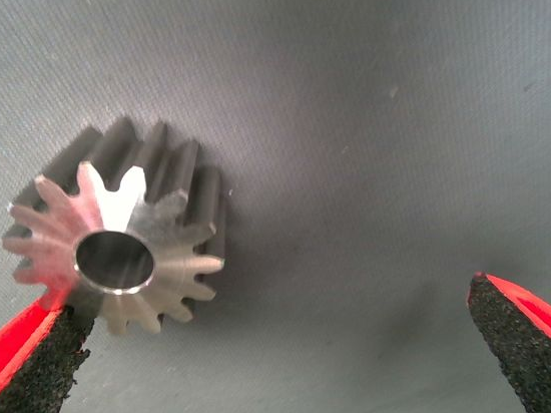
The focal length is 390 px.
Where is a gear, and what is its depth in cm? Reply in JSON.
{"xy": [141, 237], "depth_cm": 7.0}
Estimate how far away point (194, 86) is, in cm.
8.3
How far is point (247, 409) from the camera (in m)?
0.143
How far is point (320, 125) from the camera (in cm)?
8.9
